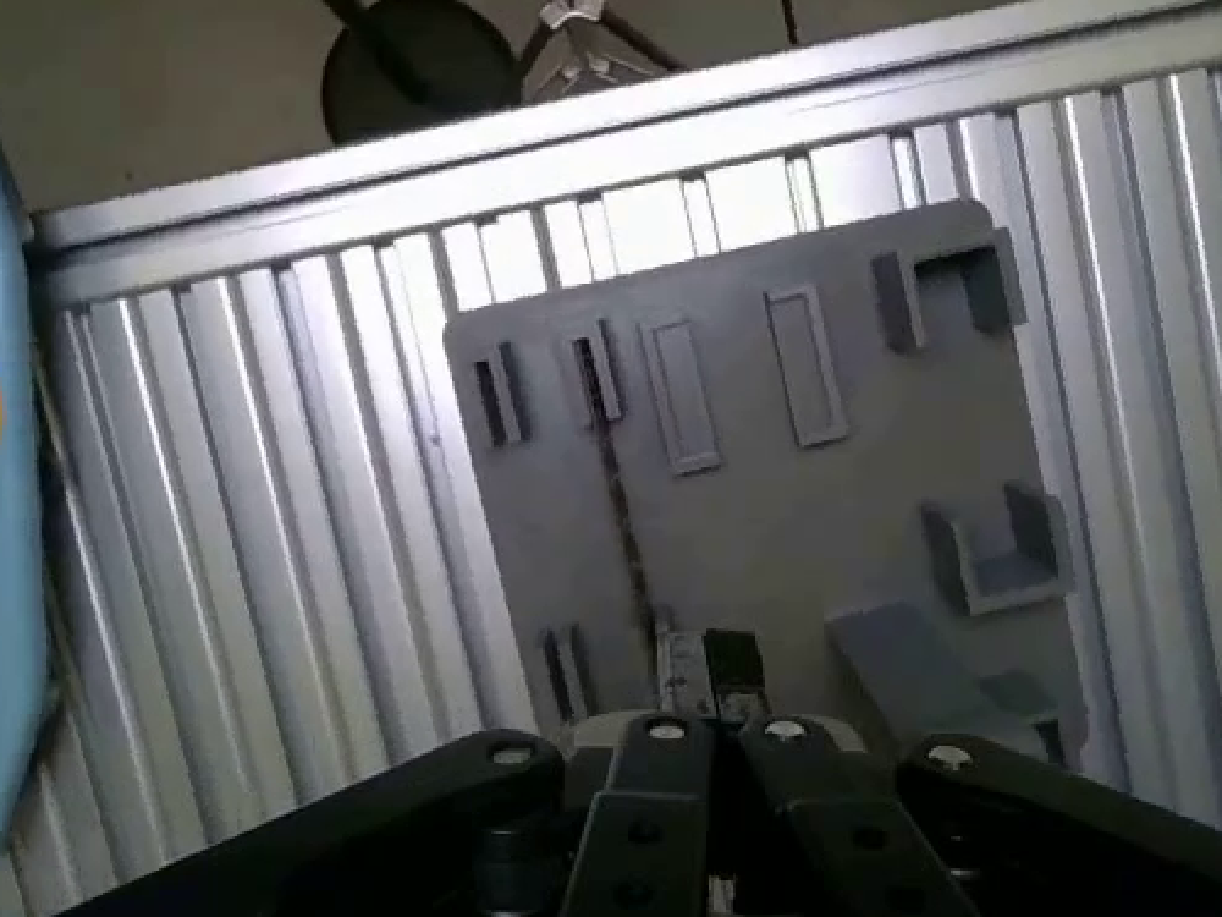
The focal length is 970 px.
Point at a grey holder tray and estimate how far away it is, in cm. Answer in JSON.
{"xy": [805, 399], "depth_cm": 35.2}
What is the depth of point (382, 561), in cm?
37.3
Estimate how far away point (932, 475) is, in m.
0.361
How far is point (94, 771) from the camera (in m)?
0.381
